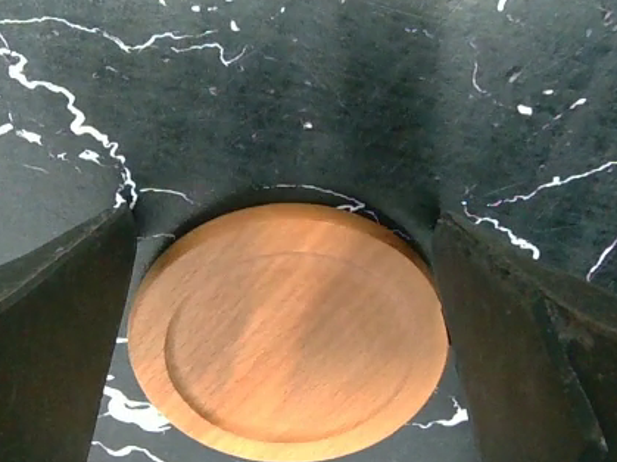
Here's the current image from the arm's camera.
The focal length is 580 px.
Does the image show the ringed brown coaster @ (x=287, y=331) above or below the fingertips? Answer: below
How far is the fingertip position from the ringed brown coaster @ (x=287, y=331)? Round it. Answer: 0.03 m
